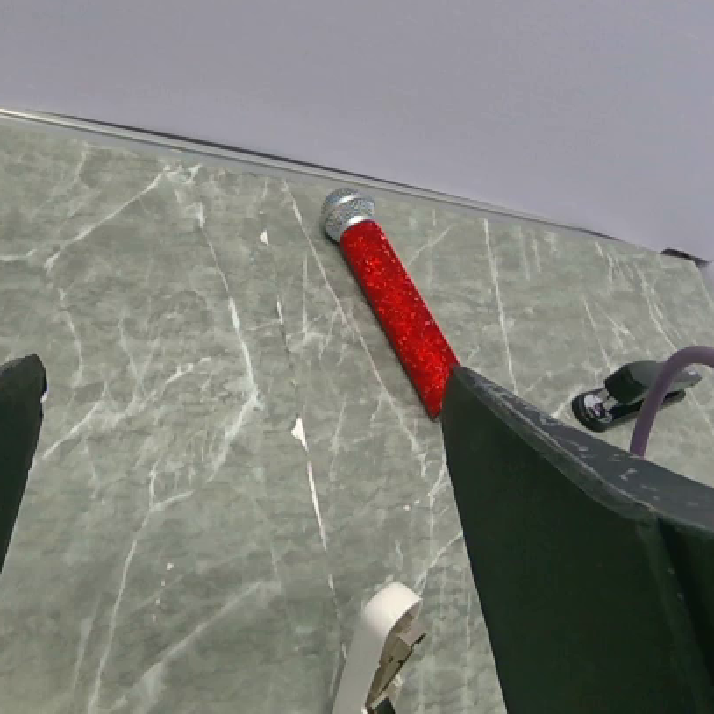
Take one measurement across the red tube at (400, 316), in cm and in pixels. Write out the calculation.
True size ≈ 3.9 cm
Edges: (383, 326), (424, 303)
Size in the image = √((424 − 383)² + (326 − 303)²) = 47 px
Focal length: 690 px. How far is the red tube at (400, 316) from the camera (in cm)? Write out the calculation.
Depth = focal length × true size / size in the image = 690 × 3.9 / 47 = 57.3 cm
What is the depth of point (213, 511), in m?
0.43
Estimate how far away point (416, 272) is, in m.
0.66
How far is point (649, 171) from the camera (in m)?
0.78
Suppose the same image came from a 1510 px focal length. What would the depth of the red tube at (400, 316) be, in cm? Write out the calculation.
Depth = focal length × true size / size in the image = 1510 × 3.9 / 47 = 125.3 cm
